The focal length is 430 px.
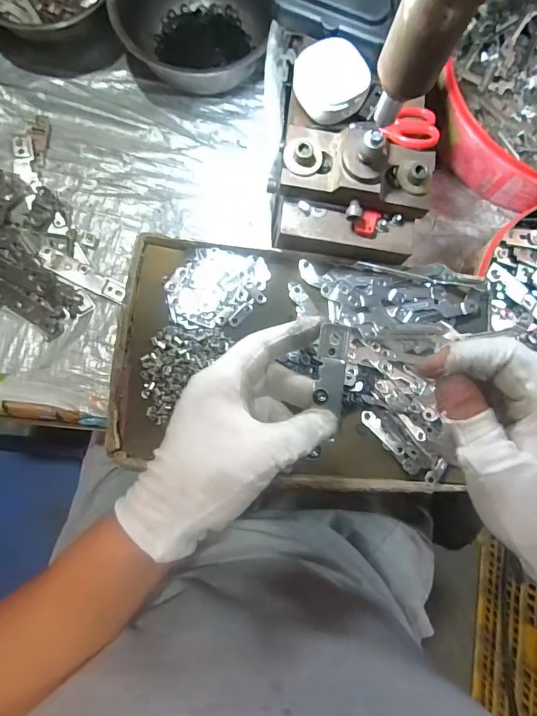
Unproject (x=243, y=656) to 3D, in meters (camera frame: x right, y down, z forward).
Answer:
(-0.014, 0.176, 0.252)

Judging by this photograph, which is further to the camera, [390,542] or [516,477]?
[390,542]

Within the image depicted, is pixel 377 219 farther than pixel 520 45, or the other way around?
pixel 520 45

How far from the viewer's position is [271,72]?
1.356 feet

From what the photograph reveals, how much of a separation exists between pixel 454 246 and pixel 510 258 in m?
0.06

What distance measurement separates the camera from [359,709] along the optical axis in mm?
220

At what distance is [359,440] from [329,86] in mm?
280

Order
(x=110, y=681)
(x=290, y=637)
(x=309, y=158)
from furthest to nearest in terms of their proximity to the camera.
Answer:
(x=309, y=158) > (x=290, y=637) > (x=110, y=681)

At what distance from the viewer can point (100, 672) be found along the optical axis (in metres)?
0.24

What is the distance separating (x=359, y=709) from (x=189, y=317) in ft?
0.92

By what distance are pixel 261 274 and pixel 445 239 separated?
9.05 inches

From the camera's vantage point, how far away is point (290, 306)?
0.37 meters

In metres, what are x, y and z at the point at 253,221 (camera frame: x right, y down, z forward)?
(-0.016, -0.144, 0.462)

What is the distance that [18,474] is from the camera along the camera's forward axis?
105.2cm

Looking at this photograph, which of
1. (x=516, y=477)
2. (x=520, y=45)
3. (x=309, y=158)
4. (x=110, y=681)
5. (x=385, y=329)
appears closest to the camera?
(x=516, y=477)

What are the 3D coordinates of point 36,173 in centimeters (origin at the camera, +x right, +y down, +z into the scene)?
(-23.0, -18.3, 44.3)

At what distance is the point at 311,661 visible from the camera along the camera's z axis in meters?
0.25

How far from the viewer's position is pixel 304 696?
227 mm

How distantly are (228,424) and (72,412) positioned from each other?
0.692 ft

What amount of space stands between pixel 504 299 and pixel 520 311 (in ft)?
0.07

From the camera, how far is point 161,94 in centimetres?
46.9

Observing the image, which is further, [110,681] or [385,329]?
[385,329]

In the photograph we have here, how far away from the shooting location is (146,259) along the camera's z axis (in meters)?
0.37
